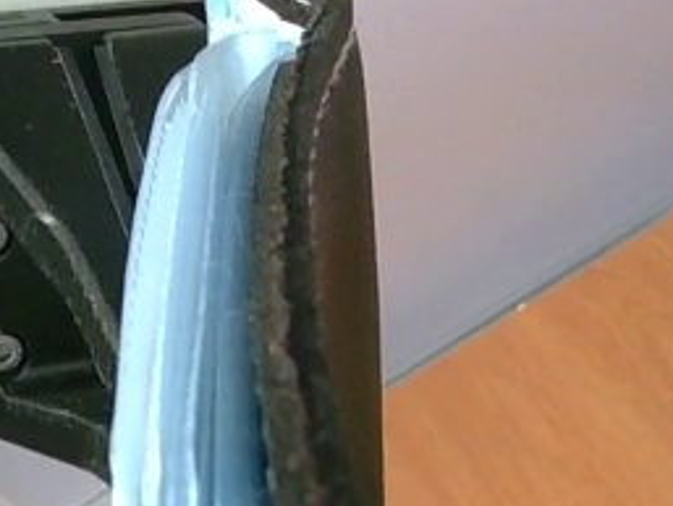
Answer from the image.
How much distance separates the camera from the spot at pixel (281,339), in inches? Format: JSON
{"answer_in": 2.5}

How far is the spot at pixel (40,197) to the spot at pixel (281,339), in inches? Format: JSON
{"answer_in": 3.2}

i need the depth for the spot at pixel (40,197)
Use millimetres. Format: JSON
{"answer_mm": 136}

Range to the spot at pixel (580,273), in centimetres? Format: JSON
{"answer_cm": 82.2}

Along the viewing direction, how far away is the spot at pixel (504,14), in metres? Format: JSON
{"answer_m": 0.803}

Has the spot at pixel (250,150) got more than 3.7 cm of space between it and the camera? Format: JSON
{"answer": true}

